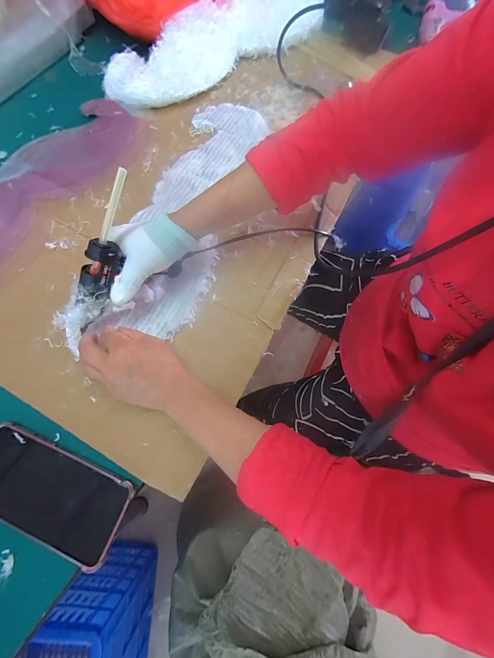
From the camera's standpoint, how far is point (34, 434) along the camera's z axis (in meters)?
0.302

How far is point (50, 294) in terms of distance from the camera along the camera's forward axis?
0.348 metres

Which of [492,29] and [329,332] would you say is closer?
[492,29]

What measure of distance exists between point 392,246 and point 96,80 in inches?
32.43

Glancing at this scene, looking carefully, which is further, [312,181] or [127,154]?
[127,154]

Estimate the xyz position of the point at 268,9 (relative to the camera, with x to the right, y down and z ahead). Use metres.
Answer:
(0.038, -0.593, 0.492)

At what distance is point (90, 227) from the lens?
384 millimetres

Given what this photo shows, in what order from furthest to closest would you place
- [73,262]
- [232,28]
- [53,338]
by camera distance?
[232,28], [73,262], [53,338]

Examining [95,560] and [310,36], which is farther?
[310,36]

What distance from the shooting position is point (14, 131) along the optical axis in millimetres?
444

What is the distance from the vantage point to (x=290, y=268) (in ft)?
1.218

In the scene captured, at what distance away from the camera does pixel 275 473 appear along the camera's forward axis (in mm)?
217

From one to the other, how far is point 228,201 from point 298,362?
2.694 feet

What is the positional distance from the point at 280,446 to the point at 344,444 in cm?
30.4

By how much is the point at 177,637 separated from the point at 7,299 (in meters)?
0.863

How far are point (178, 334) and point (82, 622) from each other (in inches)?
27.93

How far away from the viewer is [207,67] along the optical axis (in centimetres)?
45.4

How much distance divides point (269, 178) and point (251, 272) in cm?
11.5

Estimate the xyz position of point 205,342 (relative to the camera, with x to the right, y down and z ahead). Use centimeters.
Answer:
(-5.1, 1.5, 34.0)

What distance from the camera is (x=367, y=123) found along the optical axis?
250 mm

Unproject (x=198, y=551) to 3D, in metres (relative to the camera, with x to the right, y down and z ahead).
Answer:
(-0.122, 0.539, 0.708)

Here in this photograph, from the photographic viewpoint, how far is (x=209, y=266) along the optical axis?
0.366m

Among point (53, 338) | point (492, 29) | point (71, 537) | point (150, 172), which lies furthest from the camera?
point (150, 172)
